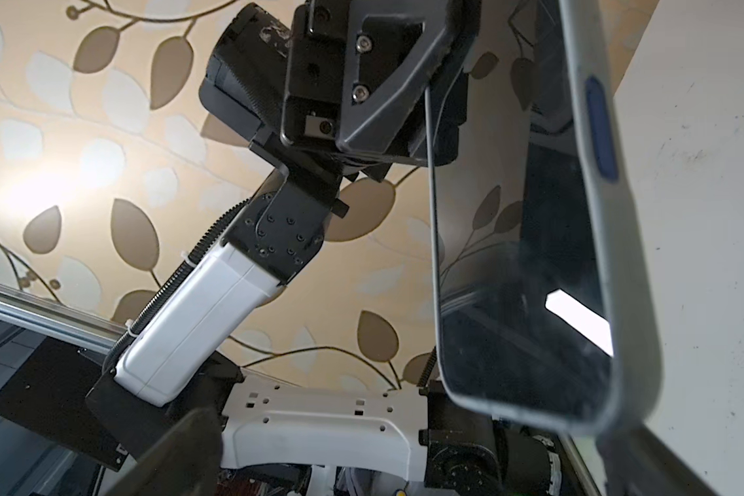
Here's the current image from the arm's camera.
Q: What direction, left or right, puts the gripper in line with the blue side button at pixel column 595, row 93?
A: right
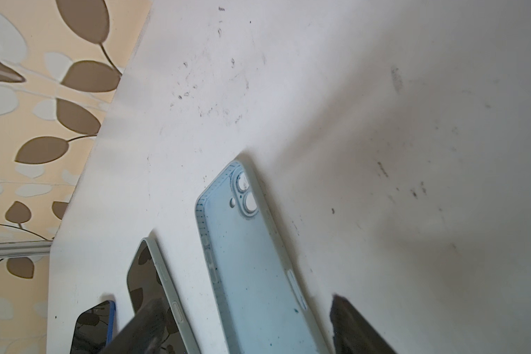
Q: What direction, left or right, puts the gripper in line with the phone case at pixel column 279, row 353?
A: right
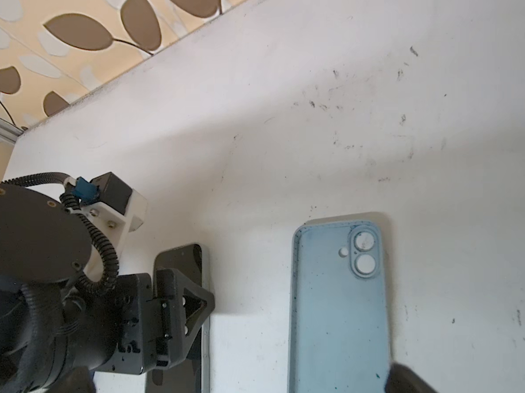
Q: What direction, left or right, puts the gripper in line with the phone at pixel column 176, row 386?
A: left
